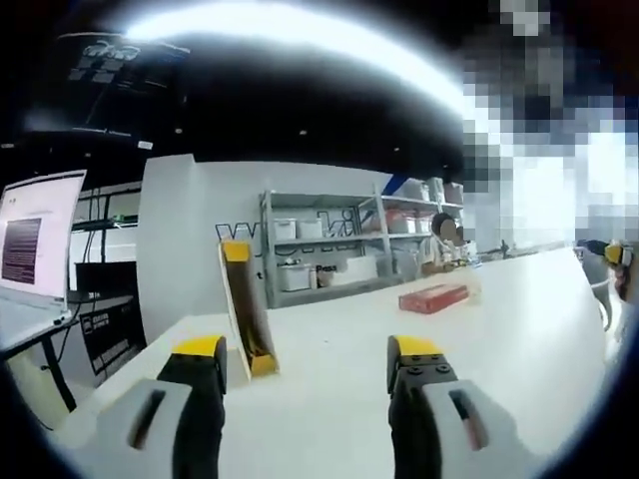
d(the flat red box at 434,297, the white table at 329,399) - 48 cm
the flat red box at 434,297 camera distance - 58 cm
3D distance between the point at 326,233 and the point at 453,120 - 273 cm
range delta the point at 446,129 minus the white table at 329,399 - 234 cm
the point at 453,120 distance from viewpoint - 236 cm
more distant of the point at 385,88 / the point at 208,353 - The point at 385,88
